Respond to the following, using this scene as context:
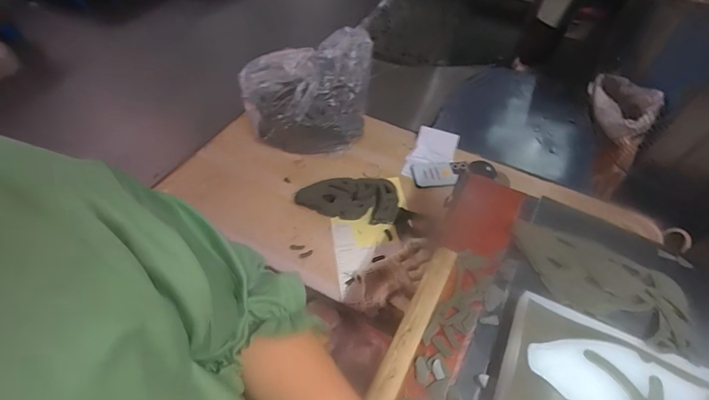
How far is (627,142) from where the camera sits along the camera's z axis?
177.7cm

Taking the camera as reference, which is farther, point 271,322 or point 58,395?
point 271,322

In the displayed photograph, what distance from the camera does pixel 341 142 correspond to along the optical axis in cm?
106.9

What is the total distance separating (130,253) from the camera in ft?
0.64

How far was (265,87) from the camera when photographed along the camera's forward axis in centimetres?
106.5

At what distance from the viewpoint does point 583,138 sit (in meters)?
1.63

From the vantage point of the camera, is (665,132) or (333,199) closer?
(333,199)

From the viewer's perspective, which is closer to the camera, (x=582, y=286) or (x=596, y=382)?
(x=596, y=382)

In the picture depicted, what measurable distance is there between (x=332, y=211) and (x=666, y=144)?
1.68m

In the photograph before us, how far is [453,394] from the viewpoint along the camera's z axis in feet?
1.52

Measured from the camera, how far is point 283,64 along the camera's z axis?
1.06m

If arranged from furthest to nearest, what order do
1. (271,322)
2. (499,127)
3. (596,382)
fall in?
(499,127) → (596,382) → (271,322)

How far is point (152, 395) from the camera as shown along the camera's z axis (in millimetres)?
203

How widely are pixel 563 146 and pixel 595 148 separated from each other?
277mm

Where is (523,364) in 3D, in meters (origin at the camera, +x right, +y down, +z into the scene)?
(0.203, 0.196, 0.449)

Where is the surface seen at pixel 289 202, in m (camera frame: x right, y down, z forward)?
(-0.174, 0.007, 1.005)

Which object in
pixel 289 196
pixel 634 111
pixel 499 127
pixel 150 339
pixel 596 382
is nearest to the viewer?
pixel 150 339

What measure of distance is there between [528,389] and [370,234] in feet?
1.79

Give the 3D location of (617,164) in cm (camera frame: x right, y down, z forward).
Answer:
(130.7, -17.6, 186.5)

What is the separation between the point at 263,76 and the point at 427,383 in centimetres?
93.0

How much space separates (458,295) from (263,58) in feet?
2.82

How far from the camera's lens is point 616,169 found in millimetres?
1887

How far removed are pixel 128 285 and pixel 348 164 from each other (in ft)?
2.90
